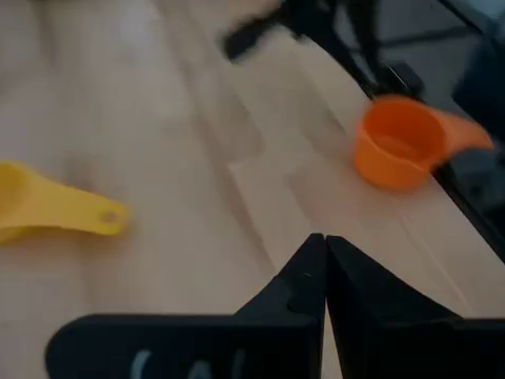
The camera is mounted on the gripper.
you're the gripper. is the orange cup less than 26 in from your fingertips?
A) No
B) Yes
B
